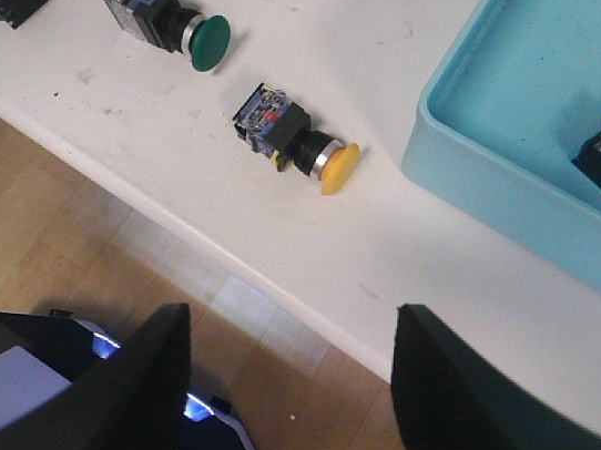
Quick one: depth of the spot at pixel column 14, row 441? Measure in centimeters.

Roughly 6.5 cm.

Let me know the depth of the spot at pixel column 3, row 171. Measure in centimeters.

112.5 cm from the camera.

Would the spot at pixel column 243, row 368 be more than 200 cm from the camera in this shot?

No

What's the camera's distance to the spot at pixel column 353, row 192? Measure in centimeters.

That's 36.3 cm.

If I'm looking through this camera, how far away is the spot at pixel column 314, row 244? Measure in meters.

Around 0.355 m.

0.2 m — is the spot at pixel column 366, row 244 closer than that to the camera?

No

